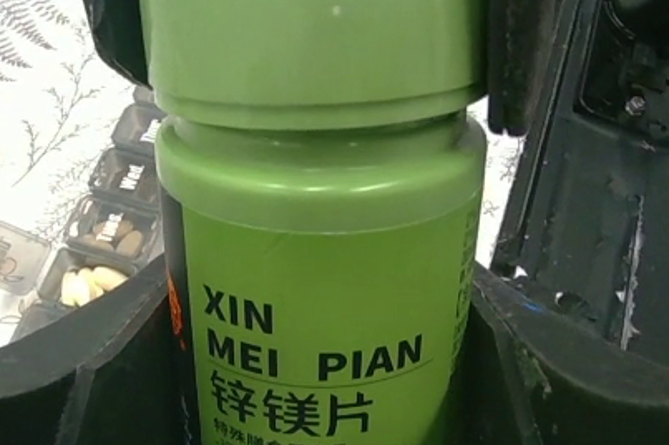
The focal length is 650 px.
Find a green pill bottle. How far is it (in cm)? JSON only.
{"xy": [316, 201], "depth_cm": 7.7}
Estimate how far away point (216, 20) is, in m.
0.072
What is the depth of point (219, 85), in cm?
7.5
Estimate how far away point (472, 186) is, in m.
0.087
